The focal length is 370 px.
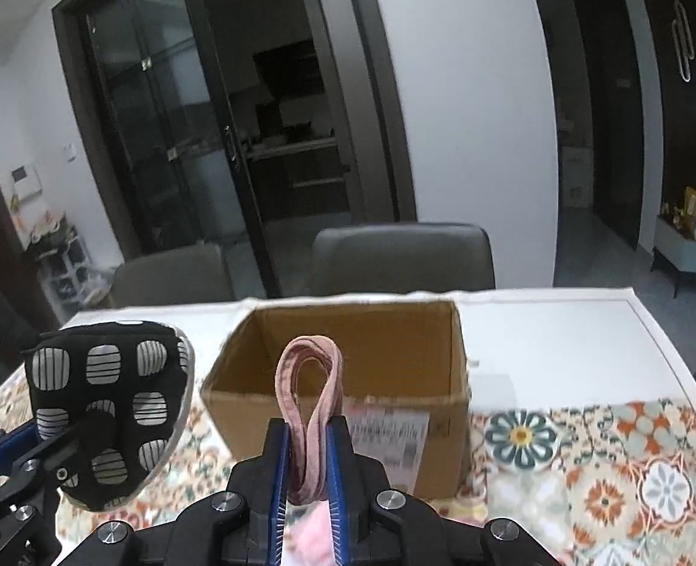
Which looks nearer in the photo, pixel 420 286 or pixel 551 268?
pixel 420 286

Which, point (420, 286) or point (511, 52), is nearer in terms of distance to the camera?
point (420, 286)

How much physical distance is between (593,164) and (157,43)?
346.5 cm

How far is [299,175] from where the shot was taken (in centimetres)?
343.5

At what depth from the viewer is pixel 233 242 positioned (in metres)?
1.82

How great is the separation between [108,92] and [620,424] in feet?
7.37

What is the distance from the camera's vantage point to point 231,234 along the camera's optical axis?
1.80 m

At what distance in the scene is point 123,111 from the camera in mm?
1522

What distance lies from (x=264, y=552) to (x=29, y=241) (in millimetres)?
2450

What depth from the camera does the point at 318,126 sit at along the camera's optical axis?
348.0 cm

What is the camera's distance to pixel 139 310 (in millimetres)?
847

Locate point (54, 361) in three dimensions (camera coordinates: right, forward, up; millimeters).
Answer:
(-105, 102, -25)

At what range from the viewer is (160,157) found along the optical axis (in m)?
1.64

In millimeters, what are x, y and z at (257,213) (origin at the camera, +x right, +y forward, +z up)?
(-414, 1694, 330)

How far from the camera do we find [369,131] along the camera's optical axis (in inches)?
58.00

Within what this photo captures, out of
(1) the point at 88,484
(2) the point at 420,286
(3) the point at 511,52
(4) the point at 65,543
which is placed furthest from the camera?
(3) the point at 511,52

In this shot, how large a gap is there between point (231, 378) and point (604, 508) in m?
0.42
